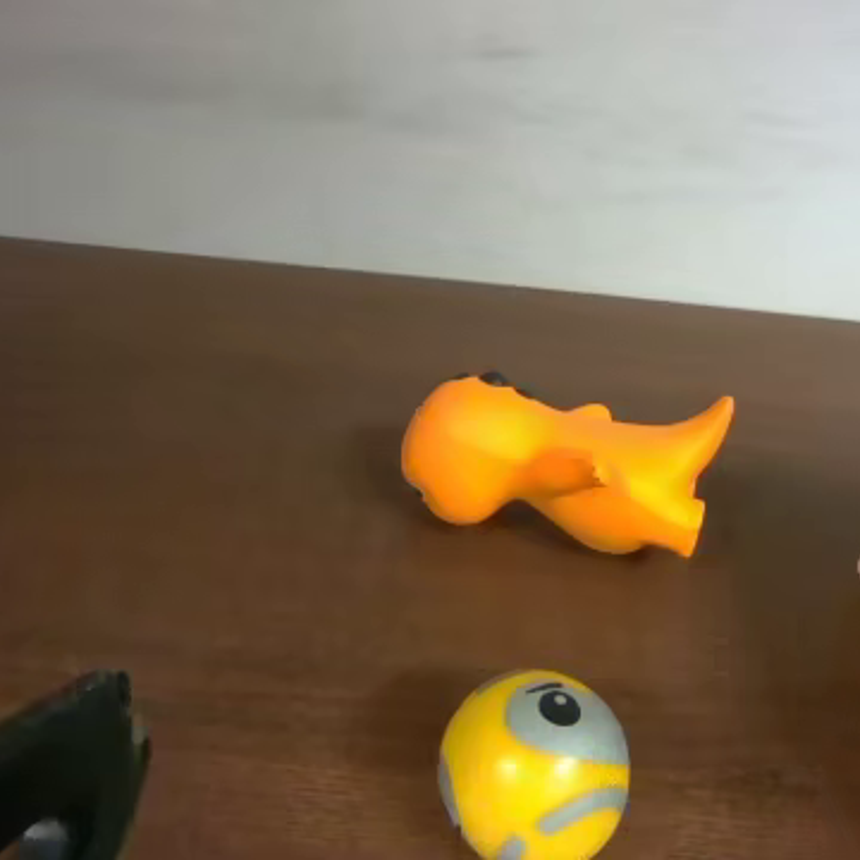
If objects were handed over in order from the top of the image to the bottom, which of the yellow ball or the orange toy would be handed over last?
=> the yellow ball
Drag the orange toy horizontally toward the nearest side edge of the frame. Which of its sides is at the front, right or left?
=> right
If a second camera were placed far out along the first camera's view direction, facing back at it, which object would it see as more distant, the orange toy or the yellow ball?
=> the yellow ball
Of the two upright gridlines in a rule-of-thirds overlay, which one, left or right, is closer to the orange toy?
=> right
